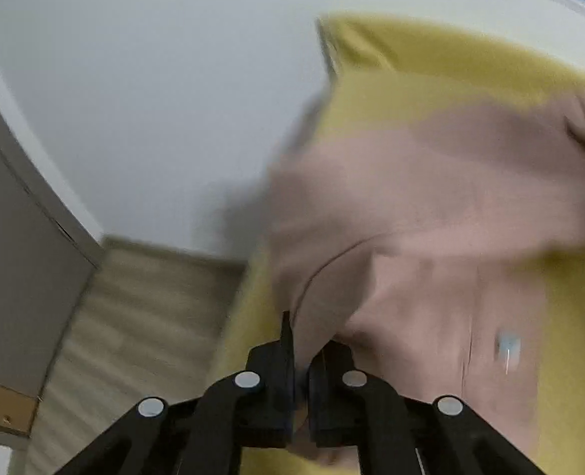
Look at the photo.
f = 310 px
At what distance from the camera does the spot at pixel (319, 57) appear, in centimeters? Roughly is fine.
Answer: 35cm
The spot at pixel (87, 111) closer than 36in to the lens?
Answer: Yes
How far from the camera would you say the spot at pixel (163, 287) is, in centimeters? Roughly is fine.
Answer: 90cm
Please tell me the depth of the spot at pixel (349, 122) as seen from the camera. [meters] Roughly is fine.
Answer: 0.25m
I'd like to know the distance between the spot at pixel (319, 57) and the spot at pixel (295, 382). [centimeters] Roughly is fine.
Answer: 38cm
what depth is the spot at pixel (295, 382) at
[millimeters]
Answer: 83mm
